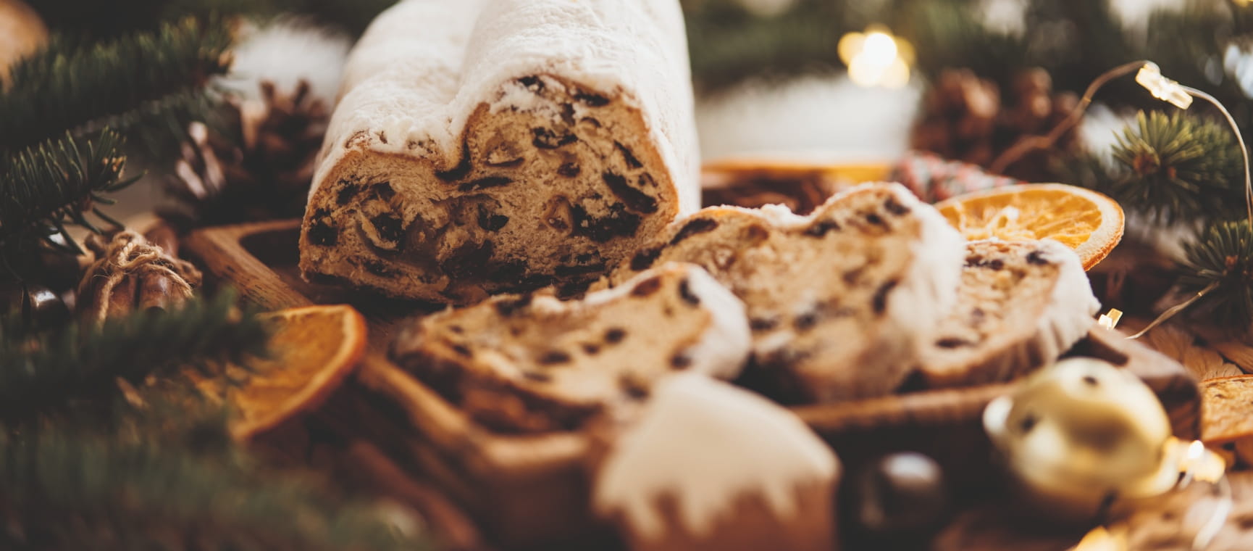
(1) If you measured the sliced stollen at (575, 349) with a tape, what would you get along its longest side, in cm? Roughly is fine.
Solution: I'd put the sliced stollen at (575, 349) at 9 cm.
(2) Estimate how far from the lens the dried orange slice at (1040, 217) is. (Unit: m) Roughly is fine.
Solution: 0.40 m, roughly.
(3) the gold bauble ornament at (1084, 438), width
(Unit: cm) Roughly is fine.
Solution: I'd put it at 5 cm.
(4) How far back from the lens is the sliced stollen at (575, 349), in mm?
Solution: I'd estimate 301 mm.
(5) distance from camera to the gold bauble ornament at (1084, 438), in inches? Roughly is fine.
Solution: 11 in or so.
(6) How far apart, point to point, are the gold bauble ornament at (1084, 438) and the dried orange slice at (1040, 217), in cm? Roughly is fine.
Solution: Somewhere around 15 cm.
